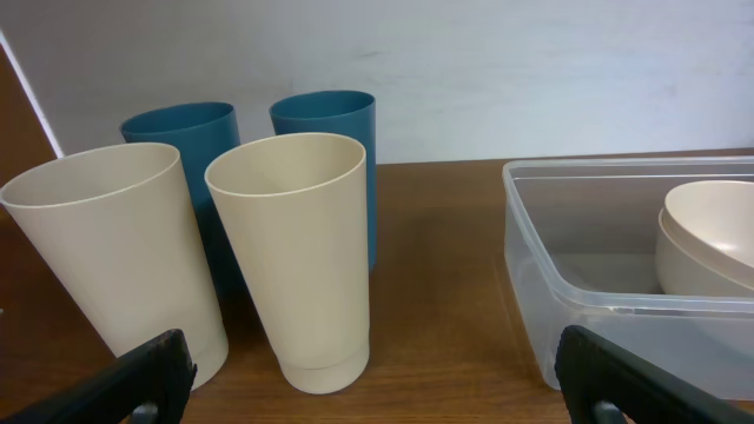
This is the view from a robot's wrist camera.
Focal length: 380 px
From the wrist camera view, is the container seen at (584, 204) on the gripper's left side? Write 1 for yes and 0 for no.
0
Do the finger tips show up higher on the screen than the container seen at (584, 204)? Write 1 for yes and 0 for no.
0
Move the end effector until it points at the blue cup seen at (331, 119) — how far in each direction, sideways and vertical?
0.034 meters to the left / 0.009 meters up
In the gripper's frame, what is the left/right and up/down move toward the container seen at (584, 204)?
0.197 meters to the right / 0.080 meters down
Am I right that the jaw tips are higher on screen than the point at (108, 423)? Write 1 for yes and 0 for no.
1
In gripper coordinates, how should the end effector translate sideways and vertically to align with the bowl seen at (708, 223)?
0.297 meters to the right / 0.086 meters down
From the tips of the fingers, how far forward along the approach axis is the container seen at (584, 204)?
roughly 0.260 meters
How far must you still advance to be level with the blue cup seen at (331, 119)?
roughly 0.215 meters
